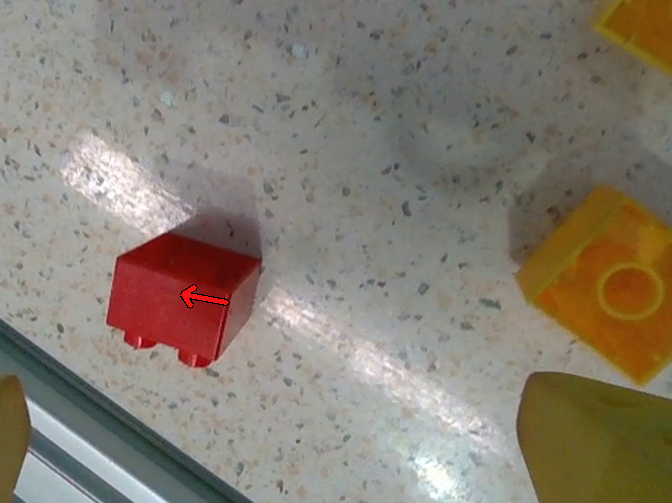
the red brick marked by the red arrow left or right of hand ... left
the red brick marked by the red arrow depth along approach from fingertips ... 0.047 m
